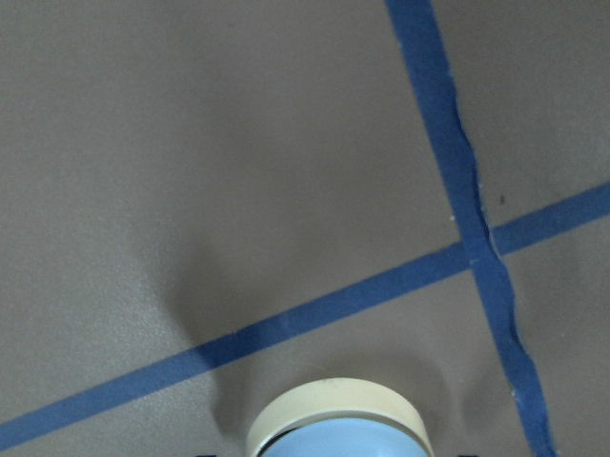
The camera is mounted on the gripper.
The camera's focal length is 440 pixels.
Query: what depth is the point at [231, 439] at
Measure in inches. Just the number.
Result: 6.5
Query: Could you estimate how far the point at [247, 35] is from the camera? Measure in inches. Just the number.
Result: 4.4
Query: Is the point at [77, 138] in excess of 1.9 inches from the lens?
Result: yes
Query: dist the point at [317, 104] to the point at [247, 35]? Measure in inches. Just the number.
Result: 1.0
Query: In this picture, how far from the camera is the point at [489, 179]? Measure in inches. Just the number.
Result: 5.2
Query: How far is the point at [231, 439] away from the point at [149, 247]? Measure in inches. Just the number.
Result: 3.2
